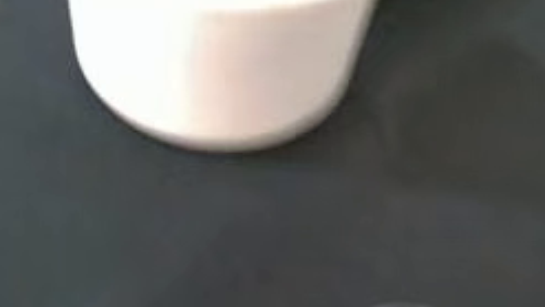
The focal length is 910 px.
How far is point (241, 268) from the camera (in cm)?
18.5
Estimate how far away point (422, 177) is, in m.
0.208
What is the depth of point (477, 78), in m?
0.229
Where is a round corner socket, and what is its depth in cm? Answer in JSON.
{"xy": [219, 67], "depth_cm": 17.5}
